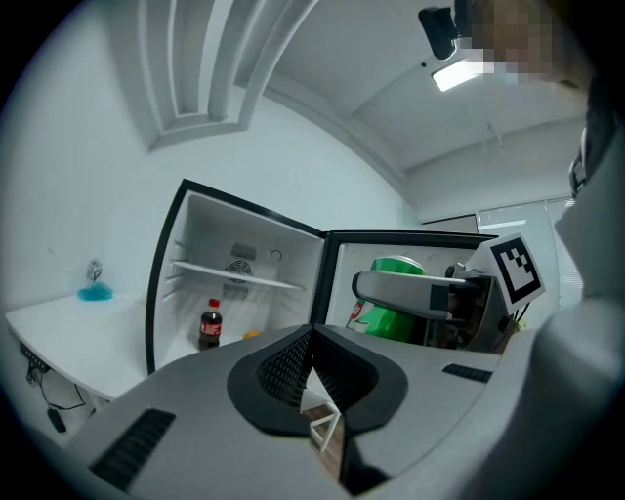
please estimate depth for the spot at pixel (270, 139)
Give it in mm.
It's roughly 898mm from the lens.
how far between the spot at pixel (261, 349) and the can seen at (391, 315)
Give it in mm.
~105mm
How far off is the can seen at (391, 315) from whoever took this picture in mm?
Approximately 113mm.
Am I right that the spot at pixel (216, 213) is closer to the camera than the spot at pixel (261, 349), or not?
No
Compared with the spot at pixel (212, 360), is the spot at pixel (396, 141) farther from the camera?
Yes
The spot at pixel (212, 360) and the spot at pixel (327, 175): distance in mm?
Around 1293mm, point to point.
